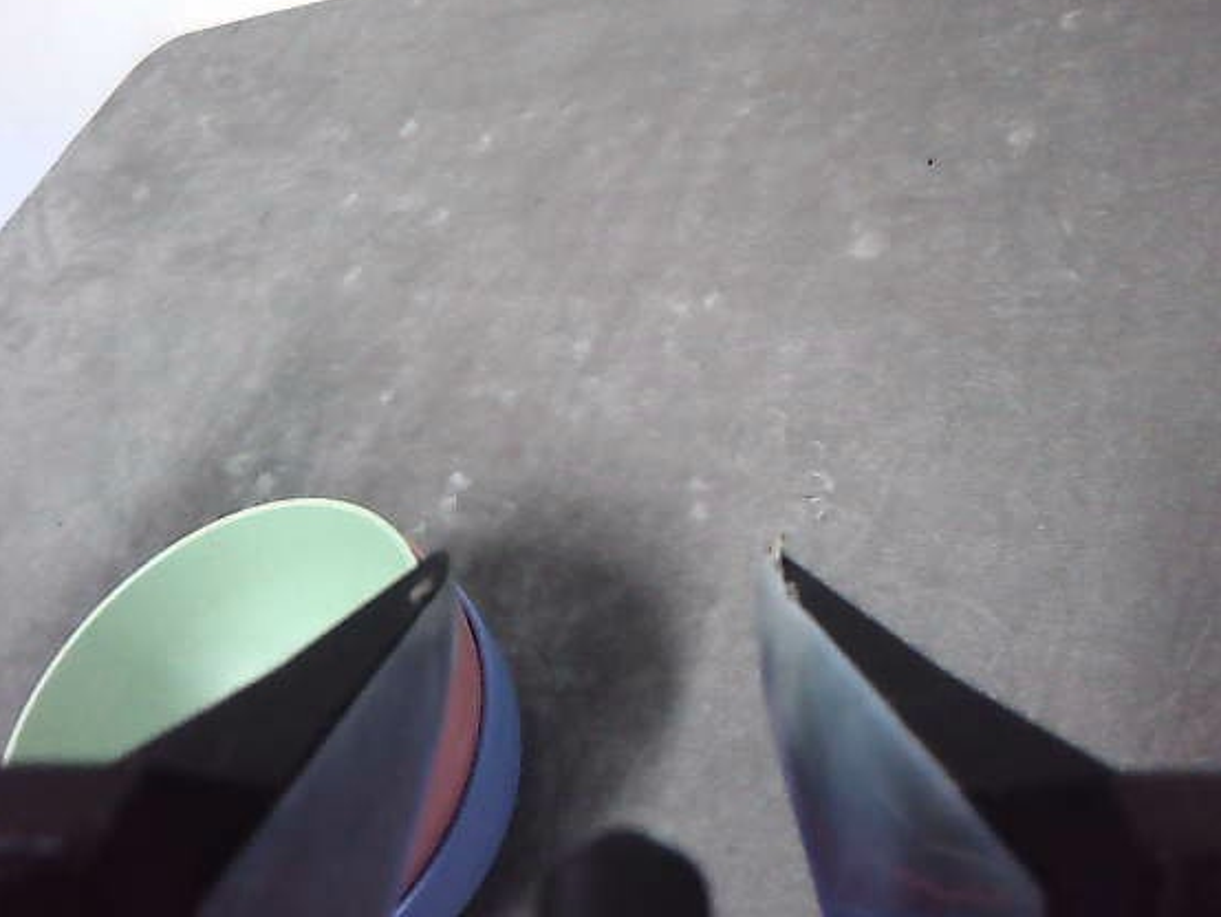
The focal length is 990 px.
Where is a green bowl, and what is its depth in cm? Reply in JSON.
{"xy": [217, 618], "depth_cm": 36.7}
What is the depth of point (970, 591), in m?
0.346
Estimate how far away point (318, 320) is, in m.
0.596
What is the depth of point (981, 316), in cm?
41.2
